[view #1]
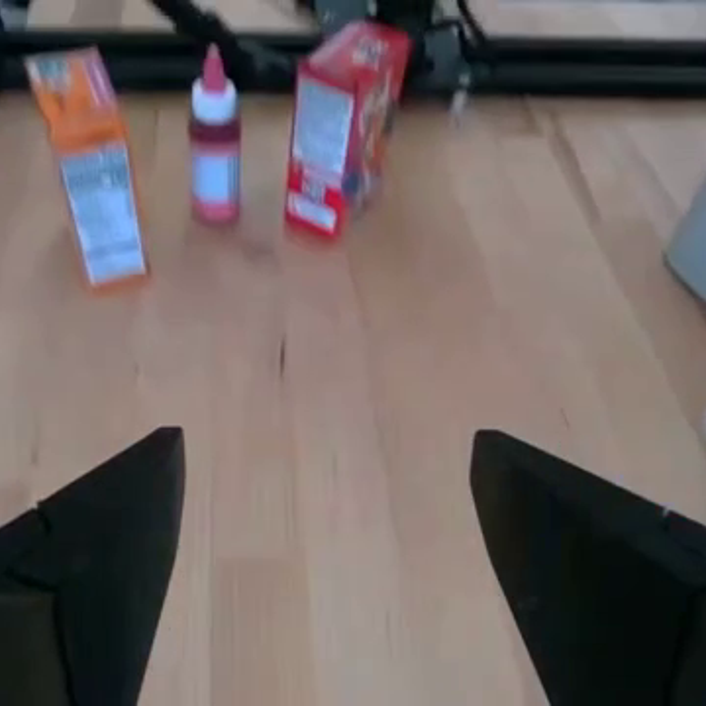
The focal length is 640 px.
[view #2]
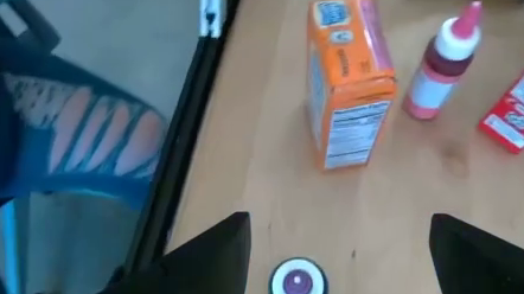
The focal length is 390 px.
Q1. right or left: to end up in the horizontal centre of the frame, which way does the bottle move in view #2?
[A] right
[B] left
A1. B

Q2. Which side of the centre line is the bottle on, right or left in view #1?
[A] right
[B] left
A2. B

